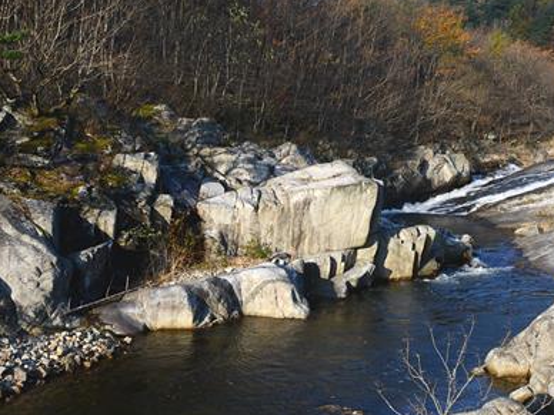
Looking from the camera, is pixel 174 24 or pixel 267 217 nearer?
pixel 267 217

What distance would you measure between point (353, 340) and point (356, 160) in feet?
75.2

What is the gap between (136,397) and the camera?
1391 centimetres

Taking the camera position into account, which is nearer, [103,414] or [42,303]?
[103,414]

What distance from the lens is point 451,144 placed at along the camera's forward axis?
50.9 metres

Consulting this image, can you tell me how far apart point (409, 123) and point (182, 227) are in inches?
1165

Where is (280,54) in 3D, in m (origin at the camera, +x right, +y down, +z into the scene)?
(0.19, -8.68, 38.81)

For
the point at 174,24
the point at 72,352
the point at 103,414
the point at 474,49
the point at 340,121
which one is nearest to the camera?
the point at 103,414

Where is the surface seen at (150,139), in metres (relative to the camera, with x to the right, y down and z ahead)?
(-4.77, -2.58, 25.55)

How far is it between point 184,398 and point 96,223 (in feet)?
24.5

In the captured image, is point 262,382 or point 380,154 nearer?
point 262,382

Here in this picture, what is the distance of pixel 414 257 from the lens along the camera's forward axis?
76.1ft

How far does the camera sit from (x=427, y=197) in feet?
135

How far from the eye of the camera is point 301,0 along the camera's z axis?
43.0 meters

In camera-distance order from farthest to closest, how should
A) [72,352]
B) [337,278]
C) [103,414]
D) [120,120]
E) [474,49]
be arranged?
[474,49], [120,120], [337,278], [72,352], [103,414]

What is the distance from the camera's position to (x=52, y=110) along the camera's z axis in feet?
75.3

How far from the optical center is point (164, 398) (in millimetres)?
13848

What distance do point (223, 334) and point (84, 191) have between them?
6.18 meters

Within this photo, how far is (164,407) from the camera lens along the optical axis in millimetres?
13428

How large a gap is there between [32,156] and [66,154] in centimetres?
122

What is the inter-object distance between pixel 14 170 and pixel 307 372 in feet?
34.9

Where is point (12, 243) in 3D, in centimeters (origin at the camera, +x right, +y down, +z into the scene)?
(-670, 90, 1699)

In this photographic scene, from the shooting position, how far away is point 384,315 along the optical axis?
1918 centimetres
